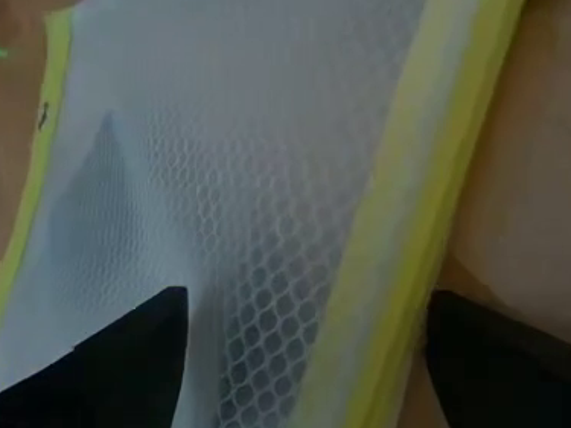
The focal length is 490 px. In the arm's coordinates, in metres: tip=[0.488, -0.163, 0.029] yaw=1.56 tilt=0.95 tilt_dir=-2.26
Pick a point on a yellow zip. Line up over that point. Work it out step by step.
Yellow zip: at (405, 233)
Going straight down, the gripper lands at: (309, 308)
Gap right in the image: about 0.025 m
Gap up in the image: about 0.014 m
Image right, in the arm's axes = (cos(yaw), sin(yaw)) = (cos(1.56), sin(1.56)) = (0.011, 1.000)
Image up, in the arm's axes = (-sin(yaw), cos(yaw)) = (-1.000, 0.011)
Move = gap right * image right + gap up * image up = 0.025 * (0.011, 1.000) + 0.014 * (-1.000, 0.011) = (-0.014, 0.025) m
Target = tip + move = (0.488, -0.163) + (-0.014, 0.025) = (0.474, -0.138) m
Distance to move = sqrt((-0.014)^2 + 0.025^2) = 0.029 m
Lined up before the move (within 0.02 m)? 0.029 >= 0.02, so no
